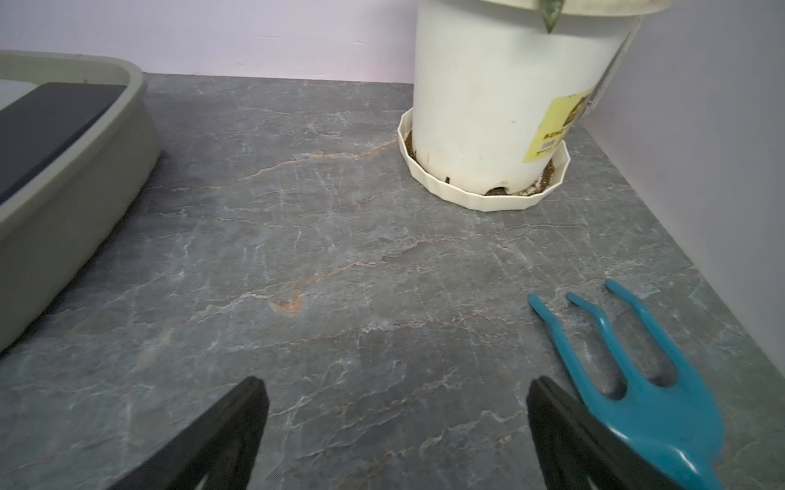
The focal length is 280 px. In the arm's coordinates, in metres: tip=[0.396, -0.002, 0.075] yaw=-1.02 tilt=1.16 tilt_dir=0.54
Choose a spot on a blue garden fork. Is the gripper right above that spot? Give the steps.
Blue garden fork: pixel (666, 422)
Where the gripper would land: (389, 425)
Offset right in the picture: about 0.141 m
Offset up in the picture: about 0.002 m
Picture right, in the arm's axes = (cos(yaw), sin(yaw)) = (cos(-1.02), sin(-1.02)) = (0.523, -0.852)
Picture up, in the arm's axes = (-sin(yaw), cos(yaw)) = (0.852, 0.523)
Move = offset right * picture right + offset up * picture up = 0.141 * (0.523, -0.852) + 0.002 * (0.852, 0.523) = (0.075, -0.119) m
Goal = tip + move = (0.396, -0.002) + (0.075, -0.119) = (0.471, -0.121) m
Distance to move = sqrt(0.075^2 + (-0.119)^2) = 0.141 m
Lined up (within 0.02 m)? 0.141 >= 0.02, so no
